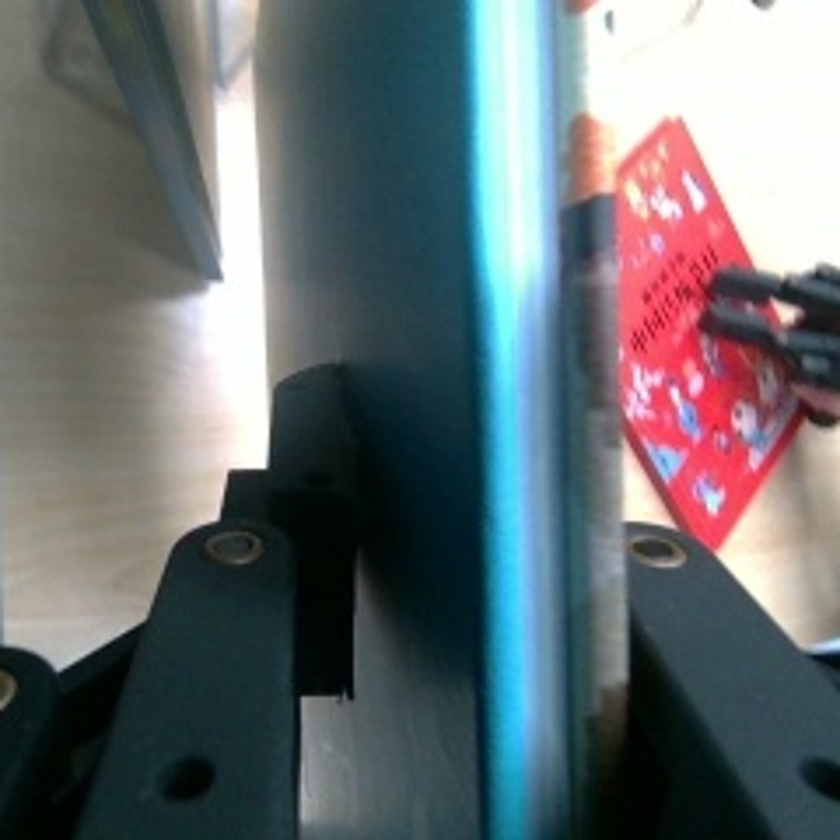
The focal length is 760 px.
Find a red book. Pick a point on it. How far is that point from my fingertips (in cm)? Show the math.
Where the fingertips would meet: at (386, 433), depth ≈ 11.2 cm
Red book: at (712, 414), depth ≈ 51.4 cm
Forward = object depth - fingertip depth = 51.4 - 11.2 = 40.2 cm
Right of the fingertips ≈ 25.7 cm
Down from the fingertips ≈ -0.6 cm
Straight-line distance = sqrt(forward^2 + right^2 + down^2) = sqrt(40.2^2 + 25.7^2 + (-0.6)^2) = 47.7 cm
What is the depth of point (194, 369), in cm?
35.3
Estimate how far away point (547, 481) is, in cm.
5.7
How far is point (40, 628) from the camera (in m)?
0.32
